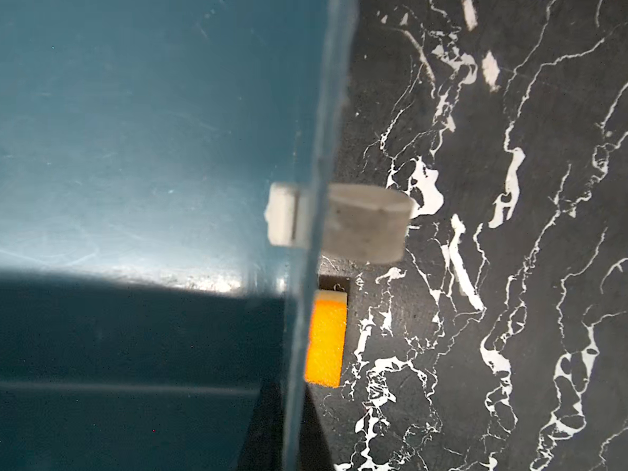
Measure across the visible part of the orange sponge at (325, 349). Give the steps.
True size ≈ 7.4 cm
Opposite edges: (321, 385), (332, 290)
Size in pixels = √((332 - 321)² + (385 - 290)²) = 96 px
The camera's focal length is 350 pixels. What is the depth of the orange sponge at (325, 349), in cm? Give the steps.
Distance = focal length · true size / size in pixels = 350 · 7.4 / 96 = 27.0 cm
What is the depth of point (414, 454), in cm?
31.7
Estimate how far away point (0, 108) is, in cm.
12.1
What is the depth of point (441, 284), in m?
0.27
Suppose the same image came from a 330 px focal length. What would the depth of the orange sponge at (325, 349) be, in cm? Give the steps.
Distance = focal length · true size / size in pixels = 330 · 7.4 / 96 = 25.4 cm
